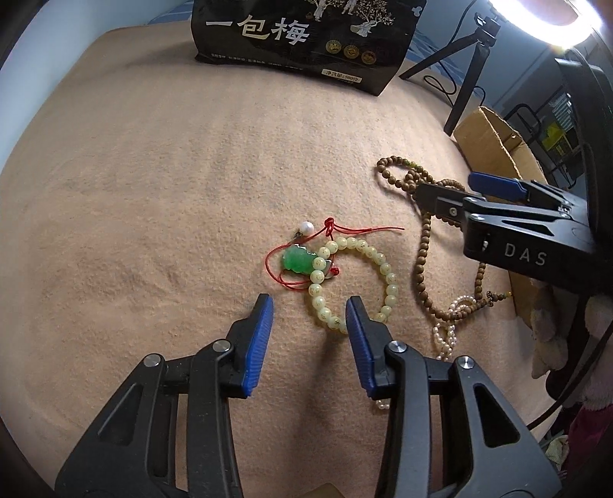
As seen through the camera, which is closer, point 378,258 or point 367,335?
point 367,335

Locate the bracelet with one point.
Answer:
(356,284)

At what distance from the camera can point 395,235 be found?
16.4 centimetres

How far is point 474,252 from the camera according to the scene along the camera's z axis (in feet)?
0.291

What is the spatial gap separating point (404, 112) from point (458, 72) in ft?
2.134

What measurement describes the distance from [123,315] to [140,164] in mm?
105

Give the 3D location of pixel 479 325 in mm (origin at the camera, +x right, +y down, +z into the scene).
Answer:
(150, 73, 156)

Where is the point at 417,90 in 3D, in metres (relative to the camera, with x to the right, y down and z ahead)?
(0.174, -0.239, 0.287)

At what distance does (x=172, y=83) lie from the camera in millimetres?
170

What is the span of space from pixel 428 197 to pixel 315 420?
0.503ft

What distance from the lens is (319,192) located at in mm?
160

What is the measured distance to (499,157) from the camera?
18.1 cm

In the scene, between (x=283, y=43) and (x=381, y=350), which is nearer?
(x=381, y=350)

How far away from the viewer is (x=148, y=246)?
4.61 inches

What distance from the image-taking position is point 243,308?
0.121 m

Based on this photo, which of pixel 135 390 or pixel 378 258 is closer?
pixel 135 390

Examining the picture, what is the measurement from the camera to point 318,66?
0.672 ft

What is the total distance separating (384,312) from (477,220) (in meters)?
0.081
